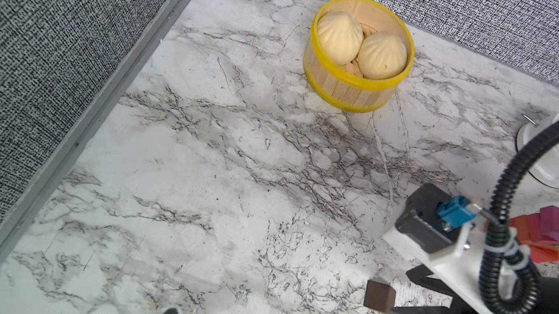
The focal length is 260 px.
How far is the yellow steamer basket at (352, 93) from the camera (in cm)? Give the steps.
Actual size ≈ 17.2 cm
Edge pixels: (323, 98), (387, 8)
Apparent size = √((387 - 323)² + (98 - 8)²) = 110 px
Depth = focal length × actual size / apparent size = 260 × 17.2 / 110 = 40.7 cm
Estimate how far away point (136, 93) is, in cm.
37.0
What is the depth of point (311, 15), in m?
0.484
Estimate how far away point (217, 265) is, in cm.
31.1
